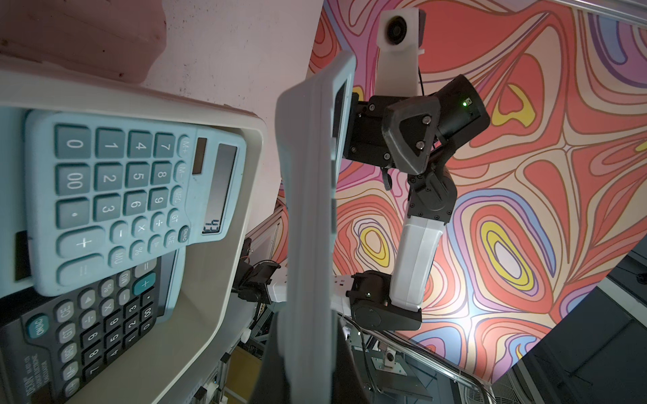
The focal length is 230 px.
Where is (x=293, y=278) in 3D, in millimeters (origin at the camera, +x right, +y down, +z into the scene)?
(-9, 22, 66)

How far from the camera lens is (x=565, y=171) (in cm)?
56.4

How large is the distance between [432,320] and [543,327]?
1.014 feet

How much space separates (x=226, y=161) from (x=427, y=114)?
20.0 centimetres

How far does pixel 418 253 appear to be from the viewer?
367 mm

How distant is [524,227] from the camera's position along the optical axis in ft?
2.04

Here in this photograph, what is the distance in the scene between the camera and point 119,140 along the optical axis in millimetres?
146

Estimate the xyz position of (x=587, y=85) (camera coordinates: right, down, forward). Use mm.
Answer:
(594, -241, 511)

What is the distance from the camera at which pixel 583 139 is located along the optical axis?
1.763 feet

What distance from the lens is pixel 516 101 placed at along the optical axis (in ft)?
1.82

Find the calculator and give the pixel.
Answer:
(307,209)

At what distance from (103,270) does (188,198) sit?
77 mm

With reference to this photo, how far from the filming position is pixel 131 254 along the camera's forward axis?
0.18 metres

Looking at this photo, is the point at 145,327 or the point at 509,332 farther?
the point at 509,332

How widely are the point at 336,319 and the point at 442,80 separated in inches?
26.41

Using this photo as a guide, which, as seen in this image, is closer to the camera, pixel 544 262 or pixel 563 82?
pixel 563 82

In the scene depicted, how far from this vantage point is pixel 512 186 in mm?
604

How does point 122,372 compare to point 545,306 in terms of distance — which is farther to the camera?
point 545,306
